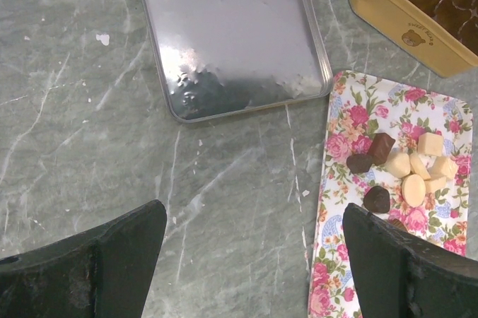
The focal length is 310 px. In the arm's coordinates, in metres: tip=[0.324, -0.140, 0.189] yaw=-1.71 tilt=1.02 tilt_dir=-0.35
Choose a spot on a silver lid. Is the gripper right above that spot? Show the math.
Silver lid: at (242, 59)
Where the gripper would land: (203, 202)
Offset right in the image: about 0.036 m
Offset up in the image: about 0.156 m
Image right, in the arm's axes = (cos(yaw), sin(yaw)) = (cos(-1.71), sin(-1.71)) = (-0.139, -0.990)
Image up, in the arm's axes = (-sin(yaw), cos(yaw)) = (0.990, -0.139)
Move = offset right * image right + offset up * image up = 0.036 * (-0.139, -0.990) + 0.156 * (0.990, -0.139) = (0.149, -0.057) m
Target = tip + move = (0.324, -0.140) + (0.149, -0.057) = (0.473, -0.197) m
Distance to move = sqrt(0.149^2 + (-0.057)^2) = 0.160 m
Lined up (within 0.02 m)? 0.160 >= 0.02, so no
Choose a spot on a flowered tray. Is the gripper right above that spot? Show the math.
Flowered tray: at (375, 104)
Where the gripper would land: (203, 202)
Offset right in the image: about 0.204 m
Offset up in the image: about 0.121 m
Image right, in the arm's axes = (cos(yaw), sin(yaw)) = (cos(-1.71), sin(-1.71)) = (-0.139, -0.990)
Image up, in the arm's axes = (-sin(yaw), cos(yaw)) = (0.990, -0.139)
Move = offset right * image right + offset up * image up = 0.204 * (-0.139, -0.990) + 0.121 * (0.990, -0.139) = (0.091, -0.219) m
Target = tip + move = (0.324, -0.140) + (0.091, -0.219) = (0.415, -0.359) m
Distance to move = sqrt(0.091^2 + (-0.219)^2) = 0.237 m
Lined up (within 0.02 m)? 0.237 >= 0.02, so no
